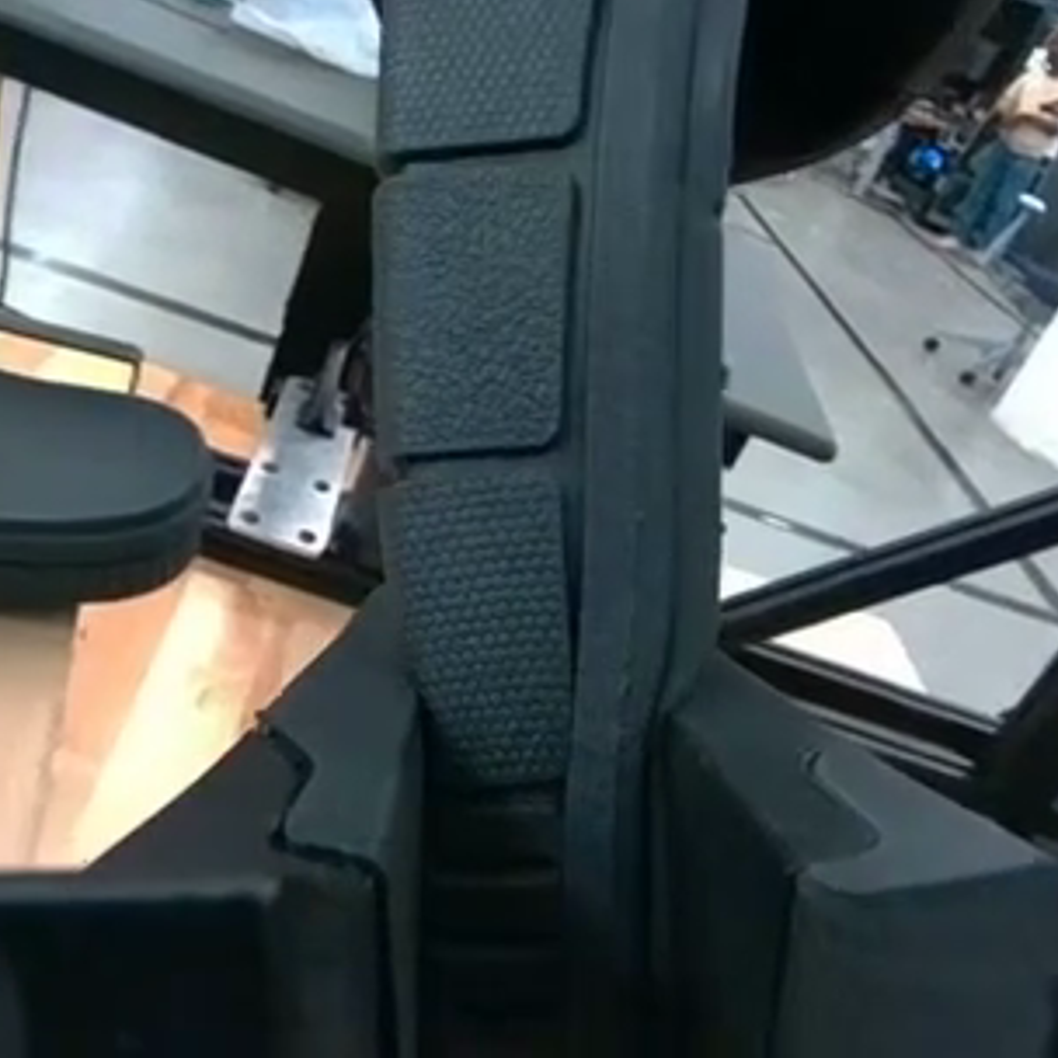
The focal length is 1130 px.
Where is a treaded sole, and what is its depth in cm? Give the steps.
Position in the image: (495, 328)
Edge pixels: (381, 415), (718, 435)
Size in the image = sqrt((718 - 381)^2 + (435 - 415)^2) = 338 px
Actual size: about 2.6 cm
Distance from the camera = focal length * actual size / size in the image = 1130 * 2.6 / 338 = 8.7 cm
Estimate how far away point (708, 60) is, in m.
0.09
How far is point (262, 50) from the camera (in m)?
0.97
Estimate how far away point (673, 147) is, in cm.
8.3
